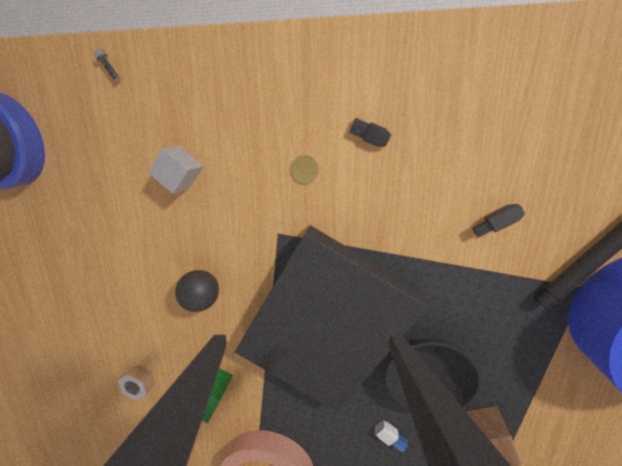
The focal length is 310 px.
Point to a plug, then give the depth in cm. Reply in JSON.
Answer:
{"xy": [370, 132], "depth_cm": 23.8}

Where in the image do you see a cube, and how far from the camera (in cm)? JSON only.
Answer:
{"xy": [175, 169], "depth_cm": 25.4}

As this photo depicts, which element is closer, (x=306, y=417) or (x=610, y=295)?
(x=610, y=295)

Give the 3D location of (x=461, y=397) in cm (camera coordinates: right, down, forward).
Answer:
(13.8, 15.1, 28.5)

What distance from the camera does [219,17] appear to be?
82.4 cm

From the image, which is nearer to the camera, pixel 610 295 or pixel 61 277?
pixel 610 295

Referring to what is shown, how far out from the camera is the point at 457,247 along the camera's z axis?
26.2 cm

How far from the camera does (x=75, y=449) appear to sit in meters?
0.44

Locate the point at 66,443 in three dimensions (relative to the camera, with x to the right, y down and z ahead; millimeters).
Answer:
(-347, 298, 440)

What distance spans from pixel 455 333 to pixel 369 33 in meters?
0.26

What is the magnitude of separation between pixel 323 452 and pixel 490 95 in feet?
1.30

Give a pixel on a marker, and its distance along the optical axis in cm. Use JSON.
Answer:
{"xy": [581, 268], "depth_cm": 23.8}

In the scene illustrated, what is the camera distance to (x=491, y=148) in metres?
0.23

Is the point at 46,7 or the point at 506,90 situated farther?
the point at 46,7

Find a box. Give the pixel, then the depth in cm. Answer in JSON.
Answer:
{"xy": [329, 319], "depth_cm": 27.3}

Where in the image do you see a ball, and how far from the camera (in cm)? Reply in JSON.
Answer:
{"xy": [196, 290], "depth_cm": 27.7}

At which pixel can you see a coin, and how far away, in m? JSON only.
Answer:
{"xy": [304, 169], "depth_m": 0.261}

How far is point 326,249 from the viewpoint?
0.25 meters

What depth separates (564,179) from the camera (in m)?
0.23

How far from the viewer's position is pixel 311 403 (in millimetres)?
341

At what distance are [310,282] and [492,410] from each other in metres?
0.22

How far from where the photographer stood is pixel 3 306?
37.6 cm

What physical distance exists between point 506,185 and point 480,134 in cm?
4.5
